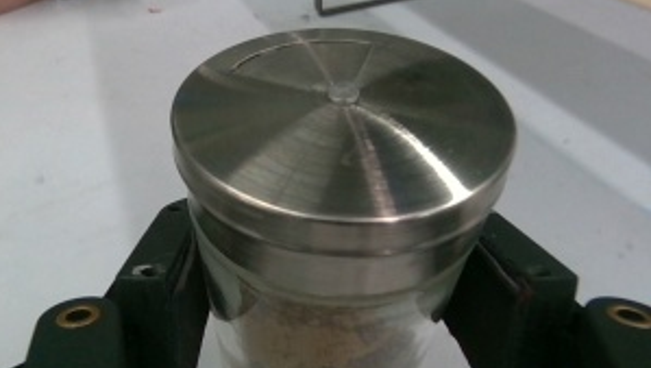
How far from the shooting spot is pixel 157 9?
41.7 centimetres

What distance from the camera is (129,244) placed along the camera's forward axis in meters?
0.212

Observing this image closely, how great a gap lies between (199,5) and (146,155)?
0.716ft

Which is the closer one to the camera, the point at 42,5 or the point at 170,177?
the point at 170,177

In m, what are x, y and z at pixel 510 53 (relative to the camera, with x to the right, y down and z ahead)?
(0.130, -0.092, 0.354)

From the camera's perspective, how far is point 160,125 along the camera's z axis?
0.284 meters

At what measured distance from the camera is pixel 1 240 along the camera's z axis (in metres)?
0.211

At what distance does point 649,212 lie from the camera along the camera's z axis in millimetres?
235

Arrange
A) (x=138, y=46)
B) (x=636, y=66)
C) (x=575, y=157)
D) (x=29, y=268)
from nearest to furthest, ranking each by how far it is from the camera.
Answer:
(x=29, y=268) → (x=575, y=157) → (x=636, y=66) → (x=138, y=46)

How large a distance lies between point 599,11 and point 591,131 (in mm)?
178

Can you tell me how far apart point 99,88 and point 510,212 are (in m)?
0.270

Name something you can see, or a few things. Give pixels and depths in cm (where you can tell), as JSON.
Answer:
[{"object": "shaker jar", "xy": [340, 260], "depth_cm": 4.8}, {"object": "brushed steel lid", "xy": [342, 125]}]

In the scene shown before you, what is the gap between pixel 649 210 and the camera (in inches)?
9.33

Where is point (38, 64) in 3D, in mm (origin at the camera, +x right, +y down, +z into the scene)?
(-218, -91, 342)

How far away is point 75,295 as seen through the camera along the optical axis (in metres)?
0.190

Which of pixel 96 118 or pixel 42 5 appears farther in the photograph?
pixel 42 5

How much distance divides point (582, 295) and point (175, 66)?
0.940ft

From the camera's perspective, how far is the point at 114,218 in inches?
8.80
